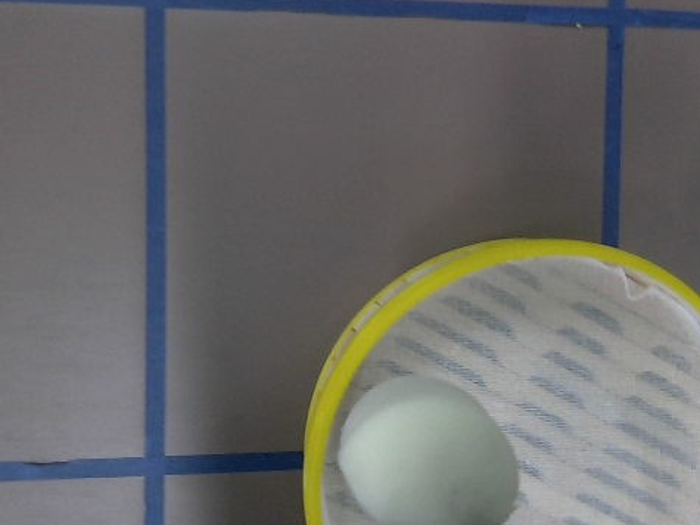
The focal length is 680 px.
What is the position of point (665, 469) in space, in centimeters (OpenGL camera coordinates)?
(16.0, -10.5, -33.5)

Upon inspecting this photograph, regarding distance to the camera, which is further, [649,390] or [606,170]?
[606,170]

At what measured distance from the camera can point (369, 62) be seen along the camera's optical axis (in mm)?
359

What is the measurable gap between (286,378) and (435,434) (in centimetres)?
20.3

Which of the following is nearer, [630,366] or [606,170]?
[630,366]

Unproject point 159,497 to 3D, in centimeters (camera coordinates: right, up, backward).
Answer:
(-9.7, -12.1, -35.0)

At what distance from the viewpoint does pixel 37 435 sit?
13.63 inches

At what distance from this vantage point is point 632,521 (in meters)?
0.337

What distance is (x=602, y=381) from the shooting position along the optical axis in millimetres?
334

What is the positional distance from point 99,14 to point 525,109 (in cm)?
22.3

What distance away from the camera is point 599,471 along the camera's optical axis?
336 mm

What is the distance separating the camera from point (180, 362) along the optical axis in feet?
1.153

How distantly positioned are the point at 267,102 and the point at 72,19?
0.102 m

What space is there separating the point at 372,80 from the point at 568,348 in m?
0.170

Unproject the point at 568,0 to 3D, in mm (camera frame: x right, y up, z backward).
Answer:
(118, 141, -367)

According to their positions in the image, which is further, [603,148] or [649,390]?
[603,148]

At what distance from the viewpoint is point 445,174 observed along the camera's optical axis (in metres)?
0.361

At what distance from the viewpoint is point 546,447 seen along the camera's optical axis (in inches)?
13.16

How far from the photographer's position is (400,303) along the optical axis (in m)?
0.292

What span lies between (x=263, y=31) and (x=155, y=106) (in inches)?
2.62

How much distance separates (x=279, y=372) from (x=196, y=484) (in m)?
0.071
